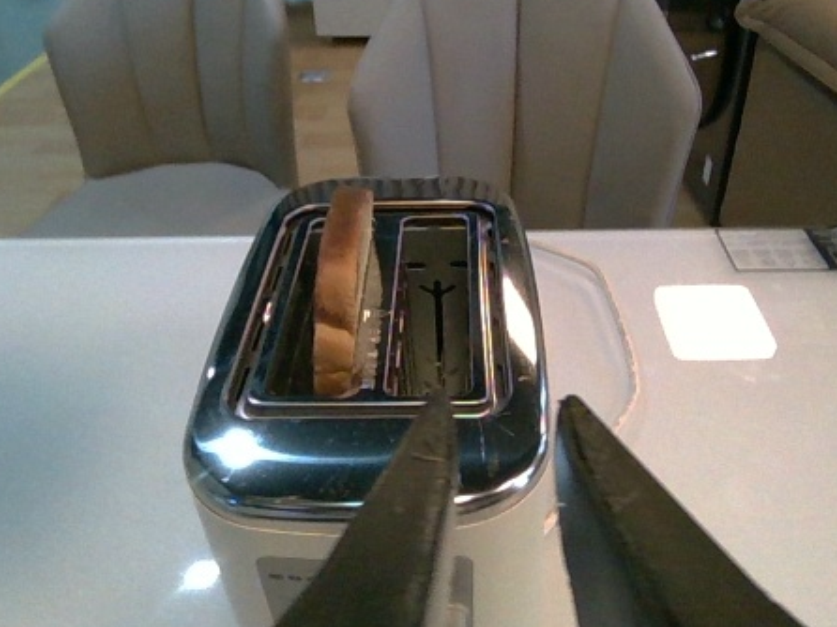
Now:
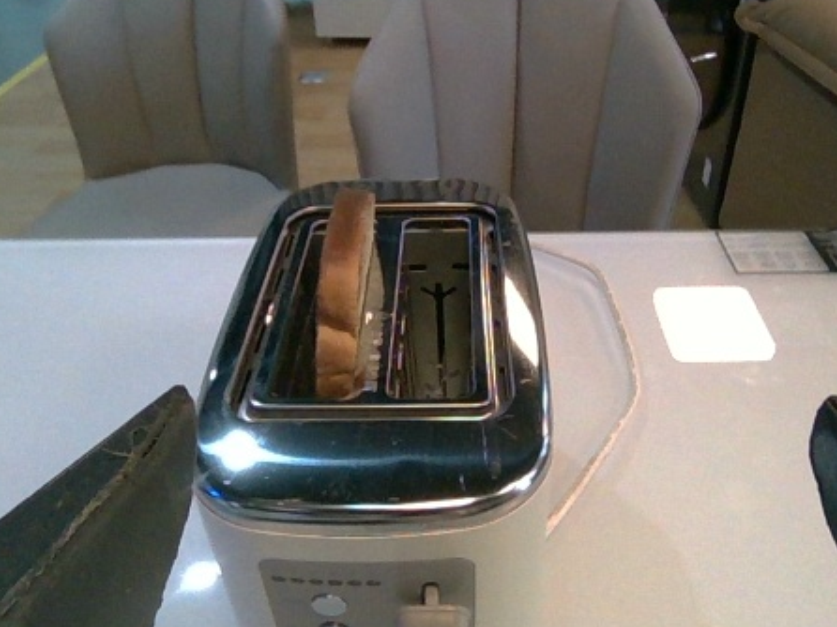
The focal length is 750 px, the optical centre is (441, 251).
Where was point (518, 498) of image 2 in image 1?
[516, 495]
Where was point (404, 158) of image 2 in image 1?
[404, 156]
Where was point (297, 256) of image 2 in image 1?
[295, 254]
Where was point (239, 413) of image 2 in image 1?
[236, 411]
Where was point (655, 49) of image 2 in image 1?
[655, 47]
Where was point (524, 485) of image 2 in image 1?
[522, 482]
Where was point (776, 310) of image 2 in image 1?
[776, 308]
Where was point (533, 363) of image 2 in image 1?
[532, 360]
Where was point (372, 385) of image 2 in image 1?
[370, 383]
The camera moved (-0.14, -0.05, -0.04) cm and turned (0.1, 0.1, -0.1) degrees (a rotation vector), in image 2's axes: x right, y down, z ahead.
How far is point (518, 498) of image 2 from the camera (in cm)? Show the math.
Same point in image 1: (516, 495)
Lens distortion: small
Without the rotation = (516, 495) rotated by (-0.1, -0.1, 0.1) degrees = (514, 497)
Shift in x = 514 - 518 = -4 px, too small to triangulate
Estimated depth: about 28.4 cm
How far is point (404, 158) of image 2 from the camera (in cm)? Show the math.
Same point in image 1: (404, 156)
Lens distortion: small
Without the rotation = (404, 156) rotated by (-0.1, -0.1, 0.1) degrees = (403, 157)
Shift in x = 403 - 404 = -1 px, too small to triangulate
Estimated depth: about 109.4 cm
